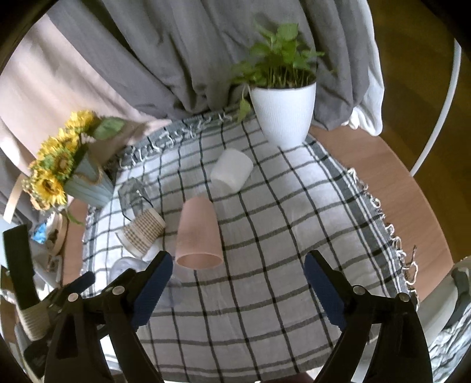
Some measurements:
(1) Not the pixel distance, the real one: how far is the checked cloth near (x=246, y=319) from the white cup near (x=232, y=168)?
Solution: 25.4 cm
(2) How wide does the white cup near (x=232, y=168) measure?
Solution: 6.4 cm
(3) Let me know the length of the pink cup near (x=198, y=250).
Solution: 12.1 cm
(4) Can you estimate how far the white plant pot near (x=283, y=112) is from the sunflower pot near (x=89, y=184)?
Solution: 49.5 cm
